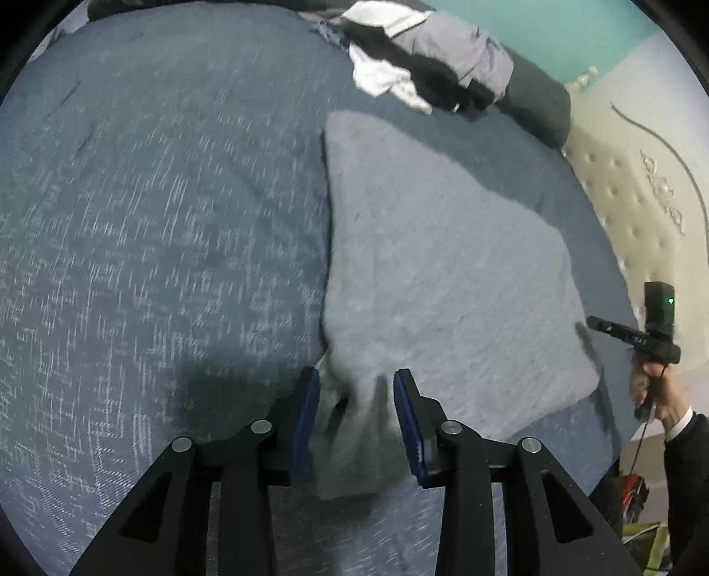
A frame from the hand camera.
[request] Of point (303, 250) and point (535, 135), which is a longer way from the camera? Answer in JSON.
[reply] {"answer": "point (535, 135)"}
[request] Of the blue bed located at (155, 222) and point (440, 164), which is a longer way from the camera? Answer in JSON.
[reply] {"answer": "point (440, 164)"}
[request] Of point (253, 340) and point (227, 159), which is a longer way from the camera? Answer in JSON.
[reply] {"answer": "point (227, 159)"}
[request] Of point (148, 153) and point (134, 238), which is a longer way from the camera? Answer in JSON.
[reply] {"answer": "point (148, 153)"}
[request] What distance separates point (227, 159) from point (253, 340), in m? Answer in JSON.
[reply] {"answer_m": 0.146}
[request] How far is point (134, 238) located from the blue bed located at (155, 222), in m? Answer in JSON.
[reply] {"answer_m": 0.018}
